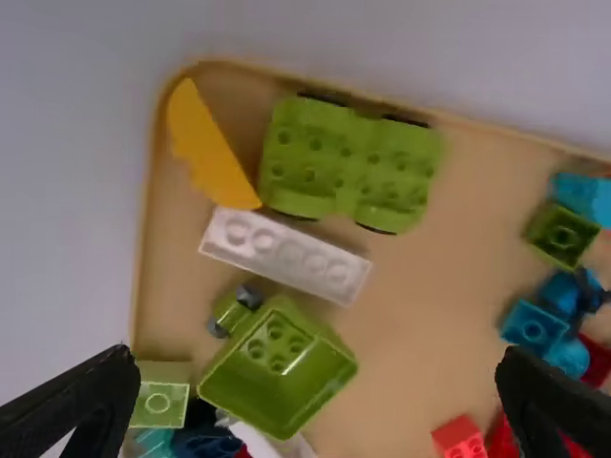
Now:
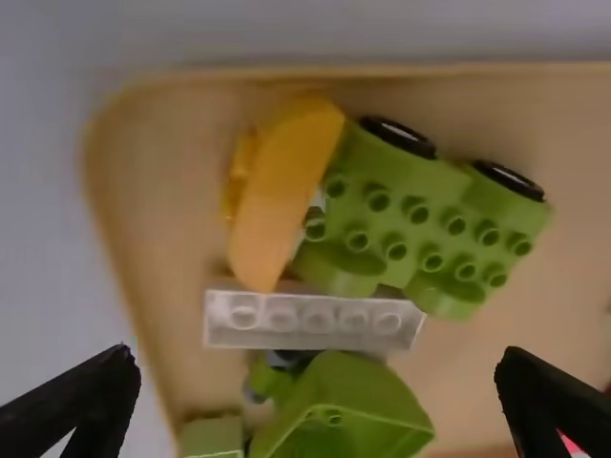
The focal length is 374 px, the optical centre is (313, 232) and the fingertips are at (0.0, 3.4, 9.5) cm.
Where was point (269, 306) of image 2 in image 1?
[255, 237]
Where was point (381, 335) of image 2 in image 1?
[331, 289]
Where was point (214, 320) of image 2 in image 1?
[211, 235]
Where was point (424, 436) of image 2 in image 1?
[351, 370]
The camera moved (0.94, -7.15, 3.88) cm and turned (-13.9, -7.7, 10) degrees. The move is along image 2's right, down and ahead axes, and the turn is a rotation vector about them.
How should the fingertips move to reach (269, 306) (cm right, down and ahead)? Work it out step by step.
Same point in image 1: (255, 237)
Lens distortion: small
With the camera's turn undone = (255, 237) rotated by (13.9, 7.7, -10) degrees = (299, 151)
Disparity in y = 151 − 306 = -155 px
Pixels from centre = 151 − 232 = -81 px
Depth = (focal length × move down − pixels from centre × move ahead) / disparity = (374 × (-7.15) − (-81) × 3.88) / (-155) = (-2674.1 − (-314.28)) / (-155) = -2359.82 / (-155) = 15.2 cm
Right of the camera = (x − centre x) × depth / focal length = (269 − 313) × 15.2 / 374 = -1.8 cm
Down from the camera = (y − centre y) × depth / focal length = (306 − 232) × 15.2 / 374 = 3.0 cm
Offset = (right, down, depth) − fingertips = (-1.8, 3.0, 15.2) − (0.0, 3.4, 9.5) = (-1.8, -0.4, 5.7) cm
Would the fingertips close on that exact spot? no
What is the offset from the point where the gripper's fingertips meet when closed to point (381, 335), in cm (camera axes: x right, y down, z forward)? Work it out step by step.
Same point in image 1: (331, 289)
Lens distortion: small
With the camera's turn undone = (331, 289) rotated by (13.9, 7.7, -10) degrees = (384, 190)
Disparity in y = 190 − 335 = -145 px
Pixels from centre = 190 − 232 = -42 px
Depth = (focal length × move down − pixels from centre × move ahead) / disparity = (374 × (-7.15) − (-42) × 3.88) / (-145) = (-2674.1 − (-162.96)) / (-145) = -2511.14 / (-145) = 17.3 cm
Right of the camera = (x − centre x) × depth / focal length = (381 − 313) × 17.3 / 374 = 3.1 cm
Down from the camera = (y − centre y) × depth / focal length = (335 − 232) × 17.3 / 374 = 4.8 cm
Offset = (right, down, depth) − fingertips = (3.1, 4.8, 17.3) − (0.0, 3.4, 9.5) = (3.1, 1.4, 7.8) cm
Would the fingertips close on that exact spot? no
